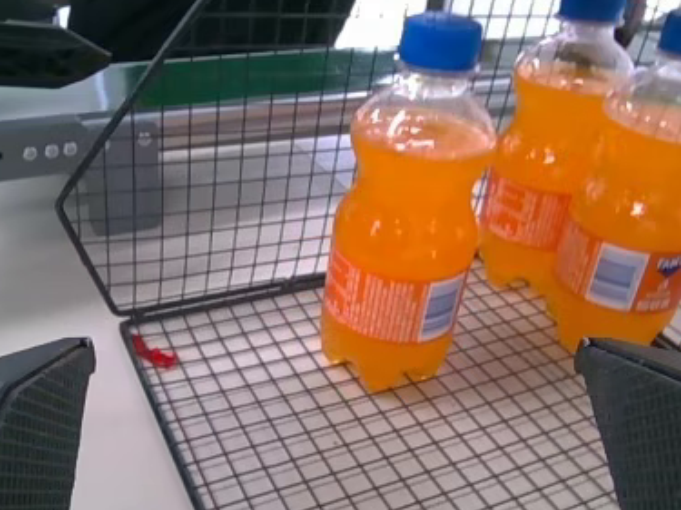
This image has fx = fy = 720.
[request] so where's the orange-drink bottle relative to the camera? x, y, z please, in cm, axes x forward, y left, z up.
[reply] 27.4, -5.7, 7.2
